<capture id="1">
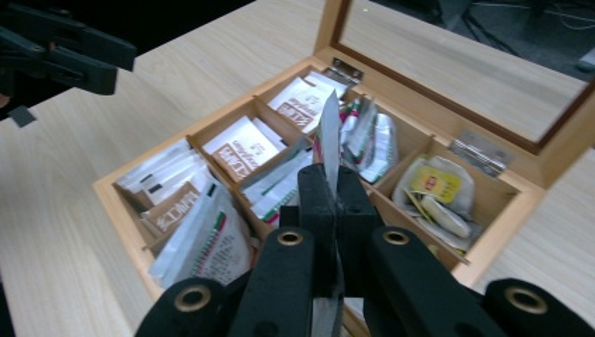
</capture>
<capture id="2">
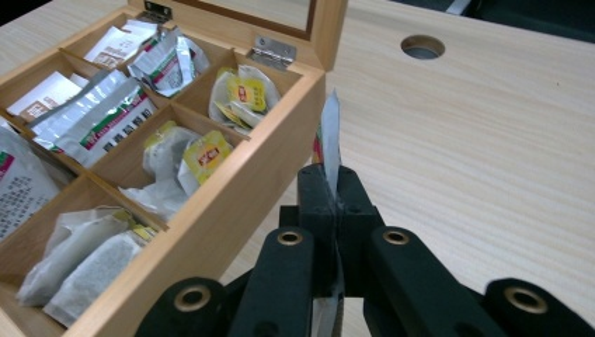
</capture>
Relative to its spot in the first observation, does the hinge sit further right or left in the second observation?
left
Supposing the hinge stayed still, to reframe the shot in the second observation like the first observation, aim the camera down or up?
up
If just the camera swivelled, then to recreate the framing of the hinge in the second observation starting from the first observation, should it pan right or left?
right
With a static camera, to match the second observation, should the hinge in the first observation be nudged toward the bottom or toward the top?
toward the top
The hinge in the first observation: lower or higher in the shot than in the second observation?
lower
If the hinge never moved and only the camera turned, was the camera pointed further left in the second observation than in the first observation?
no
